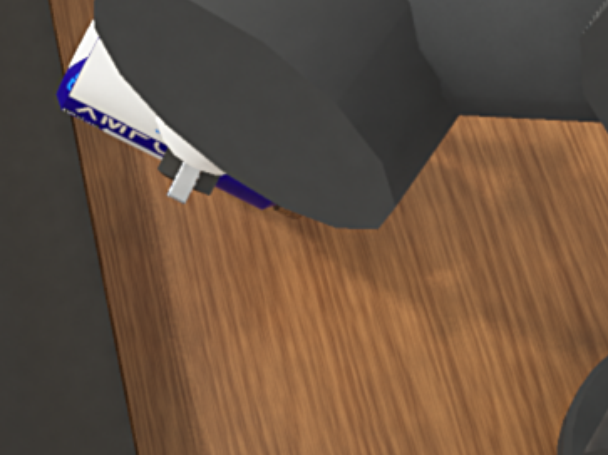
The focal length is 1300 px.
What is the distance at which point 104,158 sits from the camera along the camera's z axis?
0.809 metres

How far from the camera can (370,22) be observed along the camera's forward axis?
1.141 feet

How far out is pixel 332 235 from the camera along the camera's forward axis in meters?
0.783

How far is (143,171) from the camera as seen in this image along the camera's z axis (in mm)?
804

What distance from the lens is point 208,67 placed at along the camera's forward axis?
373 mm

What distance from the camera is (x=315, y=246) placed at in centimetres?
78.1

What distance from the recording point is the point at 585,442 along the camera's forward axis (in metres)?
0.693

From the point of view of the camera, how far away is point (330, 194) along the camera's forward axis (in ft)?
1.308

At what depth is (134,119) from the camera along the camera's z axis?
26.15 inches
